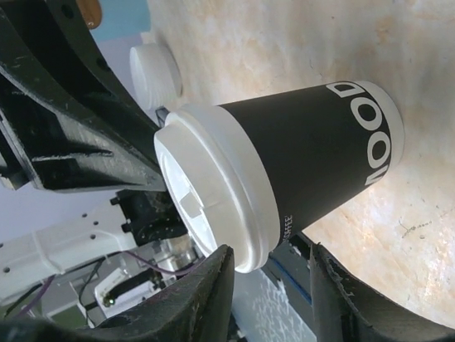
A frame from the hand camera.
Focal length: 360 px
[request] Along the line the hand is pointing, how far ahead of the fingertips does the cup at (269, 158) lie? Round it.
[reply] about 0.03 meters
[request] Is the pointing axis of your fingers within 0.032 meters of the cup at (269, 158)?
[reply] yep
